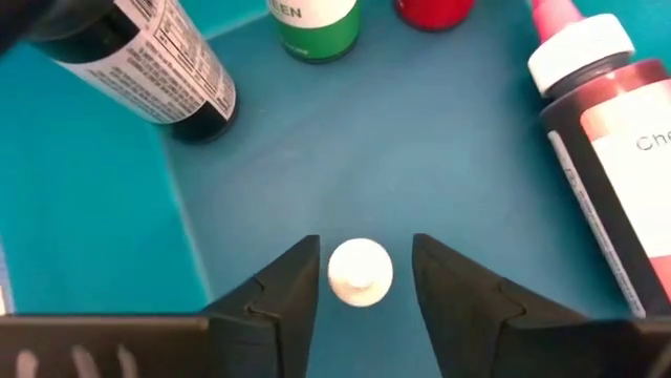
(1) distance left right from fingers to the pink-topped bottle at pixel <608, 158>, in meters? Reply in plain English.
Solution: I need to move sideways to line up with the pink-topped bottle at pixel <608, 158>, and the move is 0.072 meters right.
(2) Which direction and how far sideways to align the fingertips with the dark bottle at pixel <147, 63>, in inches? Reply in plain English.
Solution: Measured left/right from the fingertips, the dark bottle at pixel <147, 63> sits 2.5 inches left.
